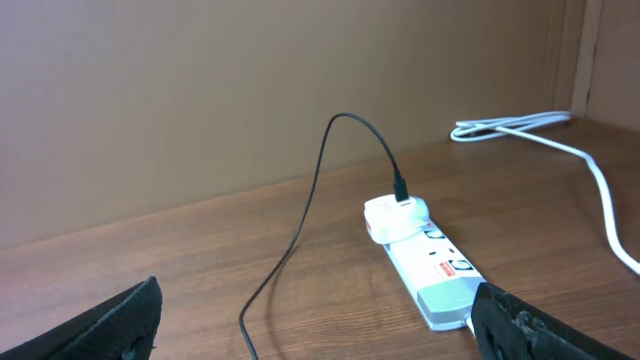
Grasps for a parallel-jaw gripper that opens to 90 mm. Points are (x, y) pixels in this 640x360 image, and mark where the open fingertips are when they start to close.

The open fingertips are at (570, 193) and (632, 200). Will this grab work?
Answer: Yes

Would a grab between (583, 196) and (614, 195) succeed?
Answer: Yes

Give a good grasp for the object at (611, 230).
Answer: [[582, 192], [614, 193]]

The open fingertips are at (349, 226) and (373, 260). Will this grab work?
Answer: No

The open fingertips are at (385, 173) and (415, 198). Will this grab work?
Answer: Yes

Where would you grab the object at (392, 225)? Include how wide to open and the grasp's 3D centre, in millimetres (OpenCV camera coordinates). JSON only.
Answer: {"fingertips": [[393, 284], [466, 252]], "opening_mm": 88, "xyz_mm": [120, 93, 339]}

